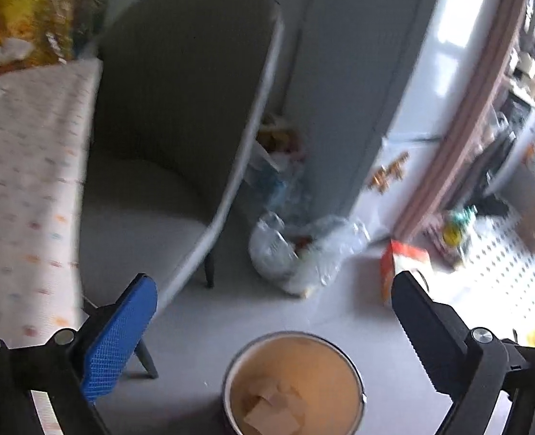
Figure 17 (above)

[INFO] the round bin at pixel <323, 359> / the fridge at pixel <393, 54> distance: 77.9 cm
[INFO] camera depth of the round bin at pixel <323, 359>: 51.0 cm
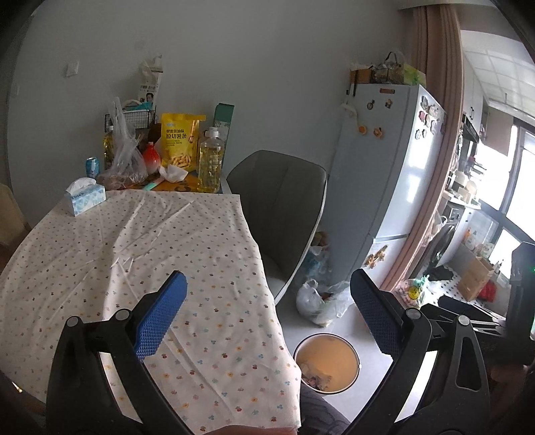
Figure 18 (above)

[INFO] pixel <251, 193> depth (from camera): 93.9 cm
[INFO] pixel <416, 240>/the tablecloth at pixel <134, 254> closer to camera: the tablecloth at pixel <134, 254>
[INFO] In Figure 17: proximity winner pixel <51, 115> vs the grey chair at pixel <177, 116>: pixel <51, 115>
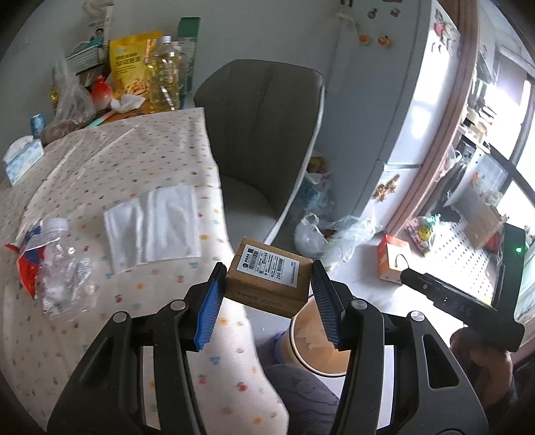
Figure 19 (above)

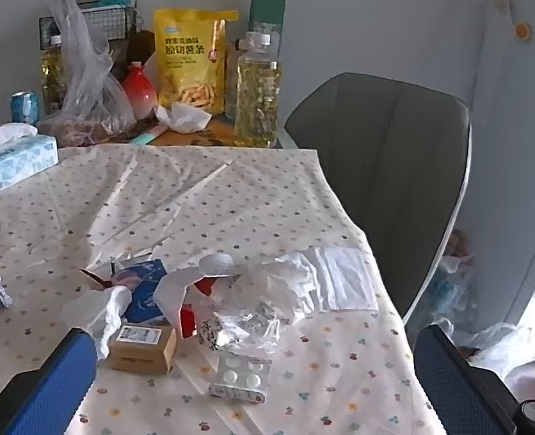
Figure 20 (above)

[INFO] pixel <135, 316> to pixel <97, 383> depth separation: 5.2 cm
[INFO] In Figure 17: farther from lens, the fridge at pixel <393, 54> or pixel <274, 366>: the fridge at pixel <393, 54>
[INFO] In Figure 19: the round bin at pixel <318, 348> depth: 57.0 cm
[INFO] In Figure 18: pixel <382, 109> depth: 87.9 cm
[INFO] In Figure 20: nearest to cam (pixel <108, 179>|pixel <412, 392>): pixel <412, 392>
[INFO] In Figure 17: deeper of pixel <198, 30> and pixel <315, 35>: pixel <315, 35>
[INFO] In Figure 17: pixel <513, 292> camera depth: 123.8 cm
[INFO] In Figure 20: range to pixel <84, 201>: 53.1 cm
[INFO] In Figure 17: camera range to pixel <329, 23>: 84.1 cm
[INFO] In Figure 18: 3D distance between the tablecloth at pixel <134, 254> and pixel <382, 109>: 123.1 cm
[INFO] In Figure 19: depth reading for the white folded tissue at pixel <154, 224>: 18.6 cm
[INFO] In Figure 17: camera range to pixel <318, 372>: 53.8 cm
